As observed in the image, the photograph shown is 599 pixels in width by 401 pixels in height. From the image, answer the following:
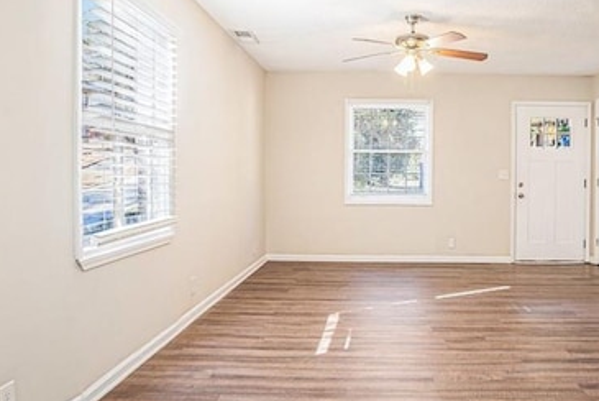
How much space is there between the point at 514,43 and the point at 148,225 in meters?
3.64

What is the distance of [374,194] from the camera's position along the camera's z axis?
6141 millimetres

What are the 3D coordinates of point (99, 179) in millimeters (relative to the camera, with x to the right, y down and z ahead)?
(-971, -110, 2592)

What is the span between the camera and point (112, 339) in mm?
2710

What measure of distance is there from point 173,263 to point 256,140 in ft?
8.73

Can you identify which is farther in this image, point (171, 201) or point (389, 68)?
point (389, 68)

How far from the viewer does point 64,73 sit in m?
2.28

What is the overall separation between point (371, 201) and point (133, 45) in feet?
12.6

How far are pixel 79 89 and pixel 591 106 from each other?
575cm

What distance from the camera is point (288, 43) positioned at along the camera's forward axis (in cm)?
477

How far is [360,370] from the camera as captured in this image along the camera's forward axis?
276 cm

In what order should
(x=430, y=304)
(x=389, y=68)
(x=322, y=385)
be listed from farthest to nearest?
1. (x=389, y=68)
2. (x=430, y=304)
3. (x=322, y=385)

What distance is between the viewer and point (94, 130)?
2.55 meters

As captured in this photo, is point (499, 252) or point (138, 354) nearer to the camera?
point (138, 354)

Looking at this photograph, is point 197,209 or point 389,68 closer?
point 197,209

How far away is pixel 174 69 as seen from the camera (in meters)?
3.39

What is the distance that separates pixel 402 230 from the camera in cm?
606

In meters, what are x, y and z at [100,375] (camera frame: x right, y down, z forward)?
(-0.95, 0.86, 2.61)

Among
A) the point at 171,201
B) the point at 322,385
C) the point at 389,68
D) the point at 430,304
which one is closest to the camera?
the point at 322,385

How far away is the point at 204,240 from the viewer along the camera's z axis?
13.4 ft

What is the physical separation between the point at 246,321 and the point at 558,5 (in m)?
3.37

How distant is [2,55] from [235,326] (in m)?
2.36

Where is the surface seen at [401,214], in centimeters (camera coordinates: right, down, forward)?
(133, 18, 605)
